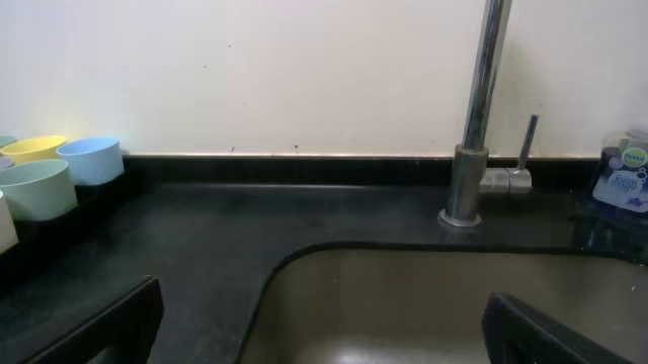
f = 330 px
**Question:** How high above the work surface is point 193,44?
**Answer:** About 8.0 inches.

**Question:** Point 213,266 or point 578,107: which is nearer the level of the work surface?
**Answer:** Point 213,266.

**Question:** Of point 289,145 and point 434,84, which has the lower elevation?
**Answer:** Point 289,145.

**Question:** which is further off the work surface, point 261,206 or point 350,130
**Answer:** Point 350,130.

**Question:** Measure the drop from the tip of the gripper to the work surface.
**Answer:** About 6.5 inches.

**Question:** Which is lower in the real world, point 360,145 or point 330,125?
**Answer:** Point 360,145.

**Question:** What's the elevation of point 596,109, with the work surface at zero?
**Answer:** About 4.3 inches.

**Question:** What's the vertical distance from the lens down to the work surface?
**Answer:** About 9.6 inches.

